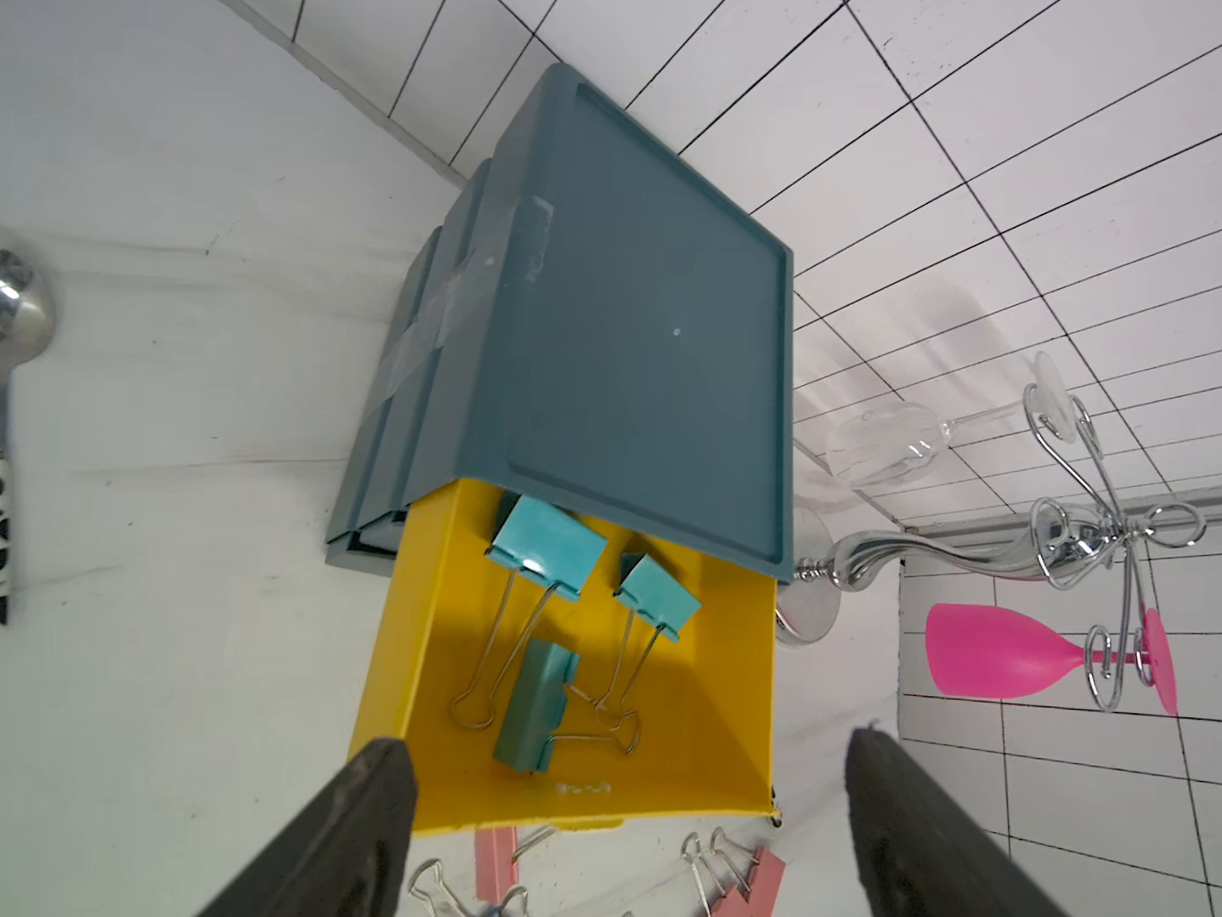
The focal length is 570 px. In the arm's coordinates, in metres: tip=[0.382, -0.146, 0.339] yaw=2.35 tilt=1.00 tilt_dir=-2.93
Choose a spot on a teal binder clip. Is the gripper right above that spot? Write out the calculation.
Teal binder clip: at (547, 548)
Going straight down, the gripper lands at: (254, 671)
Offset right in the image ≈ 0.082 m
Offset up in the image ≈ 0.054 m
Image right, in the arm's axes = (cos(yaw), sin(yaw)) = (cos(2.35), sin(2.35)) = (-0.703, 0.711)
Image up, in the arm's axes = (-sin(yaw), cos(yaw)) = (-0.711, -0.703)
Move = offset right * image right + offset up * image up = 0.082 * (-0.703, 0.711) + 0.054 * (-0.711, -0.703) = (-0.096, 0.020) m
Goal = tip + move = (0.382, -0.146) + (-0.096, 0.020) = (0.286, -0.126) m
Distance to move = sqrt((-0.096)^2 + 0.020^2) = 0.098 m
Lined up (within 0.02 m)? 0.098 >= 0.02, so no
